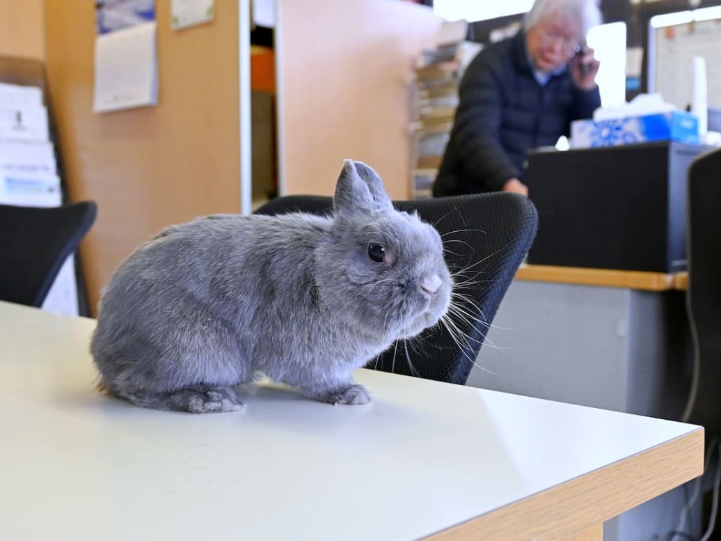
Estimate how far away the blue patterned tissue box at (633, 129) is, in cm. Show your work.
Endpoints: (570, 132), (698, 127)
Physical span: about 31.0 cm
Span in the image = sqrt((698 - 570)^2 + (132 - 127)^2) = 128 px
Focal length: about 720 px
Depth = focal length * physical span / span in the image = 720 * 31.0 / 128 = 174.4 cm
